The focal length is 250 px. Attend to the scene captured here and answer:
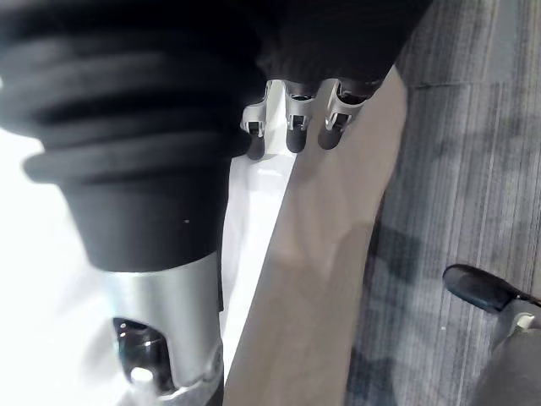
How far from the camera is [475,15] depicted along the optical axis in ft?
1.79

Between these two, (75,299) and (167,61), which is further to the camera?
(75,299)

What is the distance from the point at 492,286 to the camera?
1.531 ft

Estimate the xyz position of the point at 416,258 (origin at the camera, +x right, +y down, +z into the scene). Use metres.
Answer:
(0.334, 0.100, 0.559)

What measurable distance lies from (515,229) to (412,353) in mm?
318

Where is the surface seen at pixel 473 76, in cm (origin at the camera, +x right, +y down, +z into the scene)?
(44.8, -29.1, 53.7)

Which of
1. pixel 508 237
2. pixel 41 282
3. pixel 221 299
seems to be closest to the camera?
pixel 221 299

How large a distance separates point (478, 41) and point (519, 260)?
0.46 m

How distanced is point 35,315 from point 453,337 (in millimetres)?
654

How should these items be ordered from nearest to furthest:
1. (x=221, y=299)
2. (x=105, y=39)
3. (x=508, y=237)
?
1. (x=105, y=39)
2. (x=221, y=299)
3. (x=508, y=237)

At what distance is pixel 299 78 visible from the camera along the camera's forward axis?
77 mm

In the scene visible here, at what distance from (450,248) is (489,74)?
1.219 feet

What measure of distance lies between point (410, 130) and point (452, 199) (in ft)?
0.60

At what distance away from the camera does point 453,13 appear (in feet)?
1.87

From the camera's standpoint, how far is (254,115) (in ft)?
0.46

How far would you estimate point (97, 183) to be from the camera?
0.150 feet

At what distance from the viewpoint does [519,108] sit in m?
0.49

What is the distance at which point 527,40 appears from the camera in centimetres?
49.1

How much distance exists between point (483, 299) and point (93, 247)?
626mm

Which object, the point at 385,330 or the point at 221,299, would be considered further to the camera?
the point at 385,330

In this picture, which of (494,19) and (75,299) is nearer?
(75,299)

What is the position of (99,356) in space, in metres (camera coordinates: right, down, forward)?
(-0.086, 0.075, 0.133)

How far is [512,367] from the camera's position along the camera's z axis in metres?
0.20
